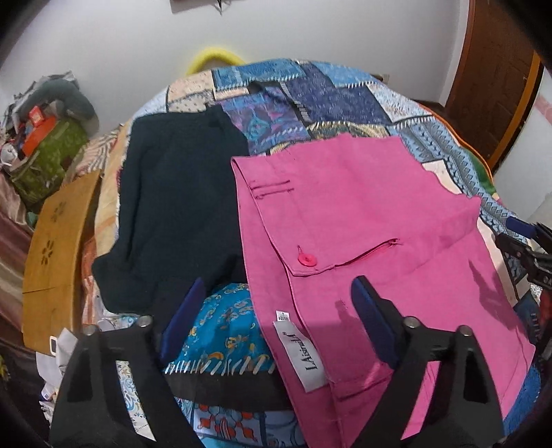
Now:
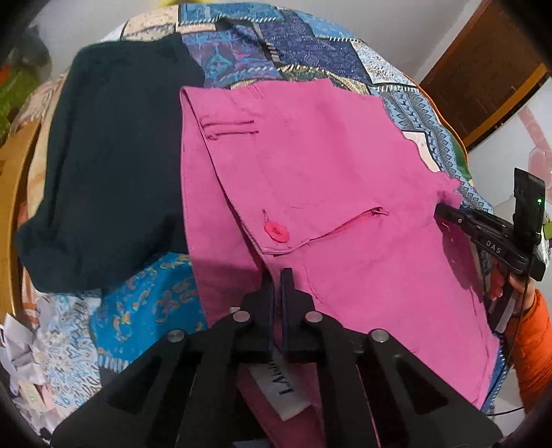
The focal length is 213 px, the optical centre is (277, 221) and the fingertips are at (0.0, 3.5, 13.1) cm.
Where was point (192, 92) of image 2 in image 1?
[241, 161]
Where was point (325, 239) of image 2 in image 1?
[349, 267]
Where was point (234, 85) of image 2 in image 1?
[272, 149]
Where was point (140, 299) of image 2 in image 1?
[207, 316]
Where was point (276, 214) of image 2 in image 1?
[308, 248]
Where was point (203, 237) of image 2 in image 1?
[259, 270]
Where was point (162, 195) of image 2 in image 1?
[224, 240]
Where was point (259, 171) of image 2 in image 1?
[297, 220]
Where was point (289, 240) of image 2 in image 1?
[316, 265]
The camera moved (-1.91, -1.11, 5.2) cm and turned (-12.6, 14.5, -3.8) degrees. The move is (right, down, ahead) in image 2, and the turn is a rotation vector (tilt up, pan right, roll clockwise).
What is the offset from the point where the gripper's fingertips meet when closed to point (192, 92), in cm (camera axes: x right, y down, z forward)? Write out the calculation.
Match in image 1: (241, 161)
Lens distortion: too large to triangulate
Depth ~ 14.9 cm
Right of the camera ~ -7.3 cm
Down from the camera ~ -11.2 cm
From the fingertips = (right, down, depth) - fingertips = (-7.3, -11.2, 14.9) - (0.0, 3.5, 13.1) = (-7.3, -14.7, 1.8) cm
Is that point where the fingertips would close? no
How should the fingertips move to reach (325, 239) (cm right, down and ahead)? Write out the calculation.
Match in image 1: (349, 267)
Lens distortion: too large to triangulate
Depth ~ 15.2 cm
Right of the camera = (x - centre x) * depth / focal length = (325 - 277) * 15.2 / 213 = 3.4 cm
Down from the camera = (y - centre y) * depth / focal length = (239 - 221) * 15.2 / 213 = 1.3 cm
From the fingertips = (right, down, depth) - fingertips = (3.4, 1.3, 15.2) - (0.0, 3.5, 13.1) = (3.4, -2.2, 2.1) cm
Is that point where the fingertips would close? no
